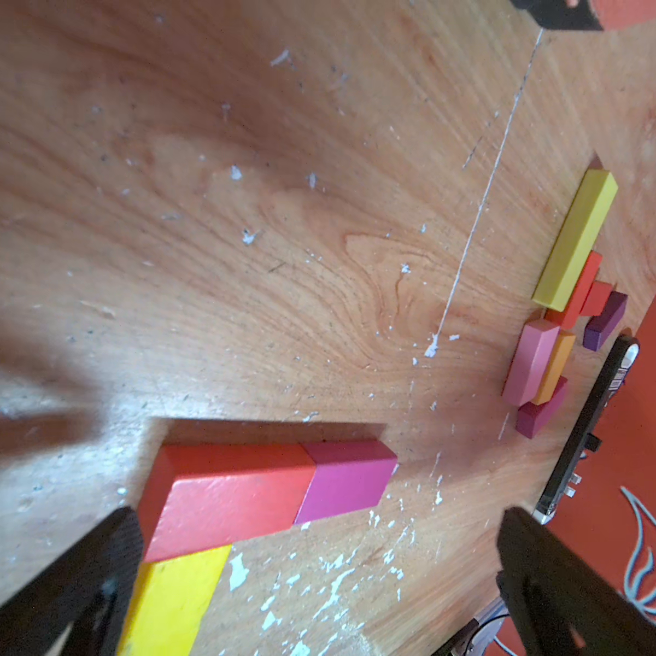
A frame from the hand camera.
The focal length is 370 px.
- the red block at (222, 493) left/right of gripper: Left.
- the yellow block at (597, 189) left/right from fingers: Right by 18.5 cm.
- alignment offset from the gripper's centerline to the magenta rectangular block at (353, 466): Right by 1.6 cm and down by 4.2 cm.
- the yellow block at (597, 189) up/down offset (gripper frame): Up by 4.9 cm.
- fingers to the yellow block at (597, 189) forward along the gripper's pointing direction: 18.9 cm.
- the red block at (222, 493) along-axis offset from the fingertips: 2.2 cm.
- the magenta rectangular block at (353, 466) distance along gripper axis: 5.7 cm.
